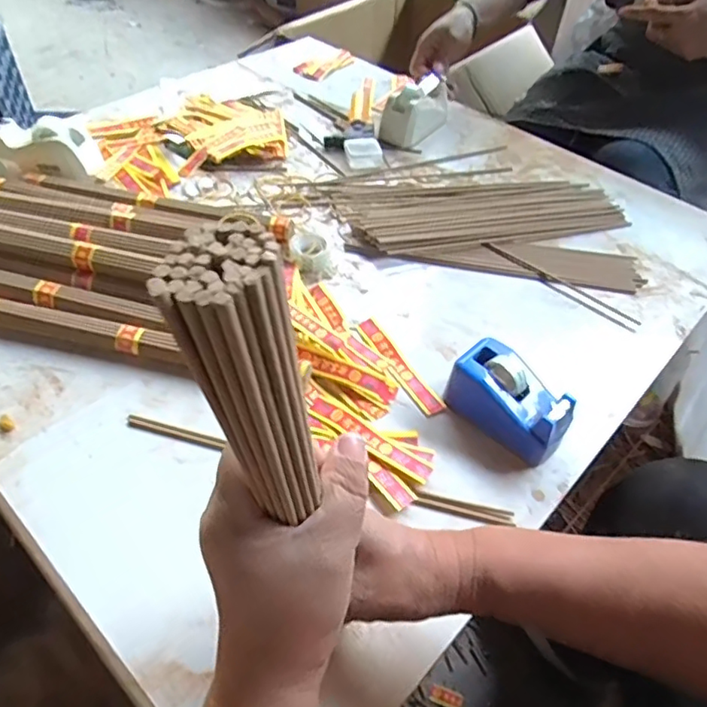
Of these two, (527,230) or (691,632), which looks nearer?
(691,632)

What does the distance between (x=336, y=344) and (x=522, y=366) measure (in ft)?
0.535

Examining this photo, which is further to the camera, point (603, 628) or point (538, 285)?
point (538, 285)

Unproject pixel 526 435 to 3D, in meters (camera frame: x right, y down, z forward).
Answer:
(0.136, 0.064, 0.451)

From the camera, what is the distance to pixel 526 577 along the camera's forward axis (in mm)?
304

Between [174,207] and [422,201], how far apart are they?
28.8 centimetres

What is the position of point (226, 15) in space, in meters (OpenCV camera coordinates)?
(-0.470, -1.253, 2.121)

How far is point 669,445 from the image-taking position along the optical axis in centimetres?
97.4

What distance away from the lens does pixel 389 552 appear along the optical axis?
304 millimetres

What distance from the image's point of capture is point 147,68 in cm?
184.1

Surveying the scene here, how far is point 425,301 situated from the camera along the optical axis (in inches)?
22.93

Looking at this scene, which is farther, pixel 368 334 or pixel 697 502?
pixel 368 334

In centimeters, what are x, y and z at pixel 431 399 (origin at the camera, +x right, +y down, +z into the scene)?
(6.8, 4.1, 50.2)

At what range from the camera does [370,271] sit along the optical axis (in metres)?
0.618

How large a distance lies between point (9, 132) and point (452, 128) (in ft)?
1.878

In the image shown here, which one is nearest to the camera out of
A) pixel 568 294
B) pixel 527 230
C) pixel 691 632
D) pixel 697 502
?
pixel 691 632

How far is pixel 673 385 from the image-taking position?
97.5 cm

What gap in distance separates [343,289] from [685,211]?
1.465ft

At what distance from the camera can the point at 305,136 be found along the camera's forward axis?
79.5 cm

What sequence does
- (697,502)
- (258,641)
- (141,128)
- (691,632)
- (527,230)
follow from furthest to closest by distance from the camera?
(141,128) → (527,230) → (697,502) → (691,632) → (258,641)

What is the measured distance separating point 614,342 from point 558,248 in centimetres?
13.8

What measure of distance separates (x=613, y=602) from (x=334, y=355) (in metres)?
0.294

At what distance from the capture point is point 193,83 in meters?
0.882
